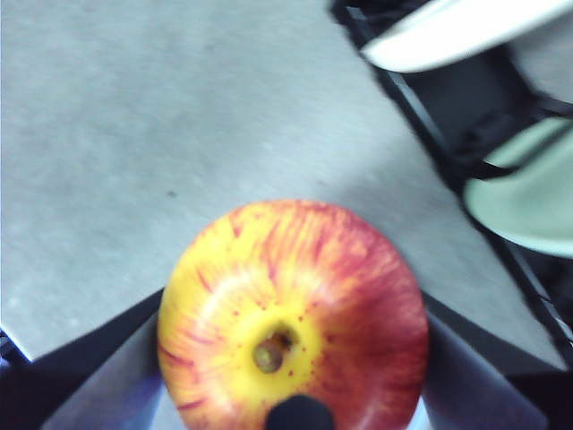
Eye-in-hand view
The depth gap between the point at 128,343 and the farther point at 329,75 is 25.0 cm.
Measured from the camera, the apple at 294,314 is 8.4 cm away.
The camera depth at the point at 64,231 is 30.5 cm.
Seen from the camera, the point at 402,253 lies at a depth of 34.8 cm.
Of the point at 309,245 and the point at 77,124, the one sitting further away is the point at 77,124.
